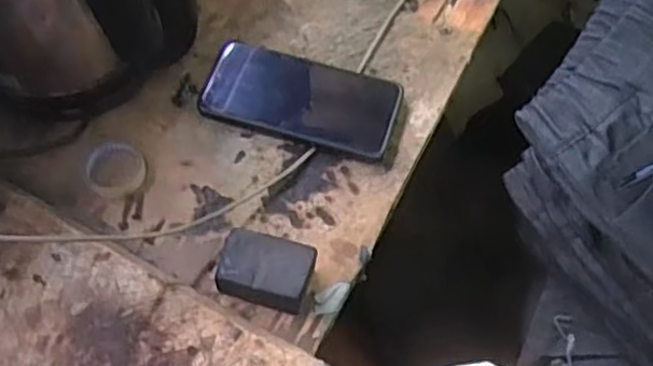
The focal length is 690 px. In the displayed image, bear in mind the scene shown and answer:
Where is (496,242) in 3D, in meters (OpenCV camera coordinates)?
(0.231, 0.081, 0.944)

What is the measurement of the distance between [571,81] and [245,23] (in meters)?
0.28

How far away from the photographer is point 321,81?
0.59 metres

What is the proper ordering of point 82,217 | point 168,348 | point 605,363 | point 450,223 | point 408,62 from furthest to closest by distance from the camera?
point 450,223 → point 605,363 → point 408,62 → point 82,217 → point 168,348

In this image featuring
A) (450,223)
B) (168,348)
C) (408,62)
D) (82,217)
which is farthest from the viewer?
(450,223)

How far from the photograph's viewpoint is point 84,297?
1.630 feet

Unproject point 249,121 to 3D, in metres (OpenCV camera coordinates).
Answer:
(-0.065, -0.052, 0.583)

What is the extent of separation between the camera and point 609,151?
21.44 inches

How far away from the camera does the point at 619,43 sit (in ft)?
1.86

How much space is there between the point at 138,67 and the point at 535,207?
0.36 m

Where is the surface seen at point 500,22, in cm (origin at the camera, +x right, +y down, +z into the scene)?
(39.7, -36.8, 158.4)

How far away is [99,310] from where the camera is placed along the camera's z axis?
0.49 m

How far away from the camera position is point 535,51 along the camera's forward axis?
93.4 cm

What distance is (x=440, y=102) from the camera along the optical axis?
0.59 m

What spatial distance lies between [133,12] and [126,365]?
24.8 cm

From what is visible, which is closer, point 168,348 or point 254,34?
point 168,348

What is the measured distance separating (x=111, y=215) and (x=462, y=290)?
1.874 feet

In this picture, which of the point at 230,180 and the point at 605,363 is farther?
the point at 605,363

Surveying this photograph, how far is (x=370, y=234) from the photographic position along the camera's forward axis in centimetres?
54.3

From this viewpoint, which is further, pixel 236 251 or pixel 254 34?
pixel 254 34

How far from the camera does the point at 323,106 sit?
22.99 inches

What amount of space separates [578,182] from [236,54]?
0.30 m

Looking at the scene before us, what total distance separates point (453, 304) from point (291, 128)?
49.4cm
